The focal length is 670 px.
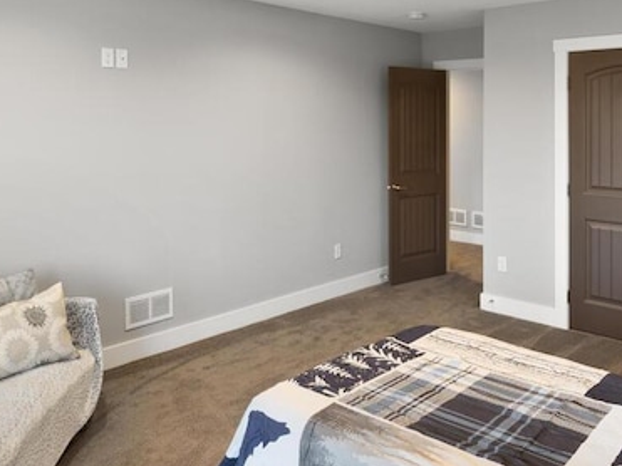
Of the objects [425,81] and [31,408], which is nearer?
[31,408]

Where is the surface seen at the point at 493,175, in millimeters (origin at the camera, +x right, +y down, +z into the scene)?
(1454, -451, 5358)

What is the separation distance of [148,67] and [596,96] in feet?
9.99

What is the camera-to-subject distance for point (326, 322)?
17.2 feet

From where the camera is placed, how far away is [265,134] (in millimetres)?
5260

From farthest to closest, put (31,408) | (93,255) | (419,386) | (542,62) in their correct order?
(542,62) → (93,255) → (31,408) → (419,386)

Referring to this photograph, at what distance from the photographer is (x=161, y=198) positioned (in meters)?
4.56

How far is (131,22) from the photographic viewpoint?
4.32 metres

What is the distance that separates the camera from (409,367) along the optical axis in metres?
2.38

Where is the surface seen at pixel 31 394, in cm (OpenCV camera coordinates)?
(-117, 68, 277)

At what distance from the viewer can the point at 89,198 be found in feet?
13.7

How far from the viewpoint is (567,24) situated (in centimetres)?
481

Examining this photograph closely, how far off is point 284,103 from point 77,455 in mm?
3204

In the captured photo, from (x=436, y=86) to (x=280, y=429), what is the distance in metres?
5.20

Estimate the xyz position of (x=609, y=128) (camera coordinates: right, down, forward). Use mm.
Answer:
(2058, -714, 4662)

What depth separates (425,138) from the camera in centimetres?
655

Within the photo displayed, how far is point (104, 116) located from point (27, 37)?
0.60m

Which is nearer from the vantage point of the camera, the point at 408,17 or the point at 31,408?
the point at 31,408

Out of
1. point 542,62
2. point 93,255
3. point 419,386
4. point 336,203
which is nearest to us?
point 419,386

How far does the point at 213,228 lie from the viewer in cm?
490

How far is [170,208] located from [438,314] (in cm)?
231

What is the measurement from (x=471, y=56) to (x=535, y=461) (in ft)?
17.1
